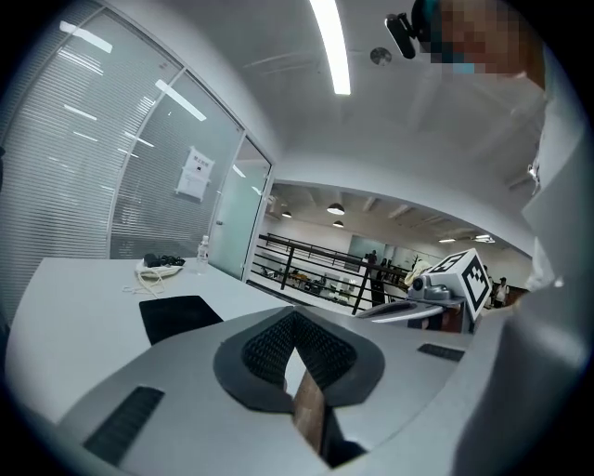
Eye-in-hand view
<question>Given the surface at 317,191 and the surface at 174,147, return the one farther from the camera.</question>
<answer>The surface at 317,191.</answer>
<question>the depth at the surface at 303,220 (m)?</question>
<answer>5.62 meters.</answer>
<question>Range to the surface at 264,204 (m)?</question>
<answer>2.46 meters.</answer>
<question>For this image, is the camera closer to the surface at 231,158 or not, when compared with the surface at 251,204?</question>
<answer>Yes.</answer>
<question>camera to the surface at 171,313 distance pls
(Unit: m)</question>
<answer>0.33 meters.</answer>
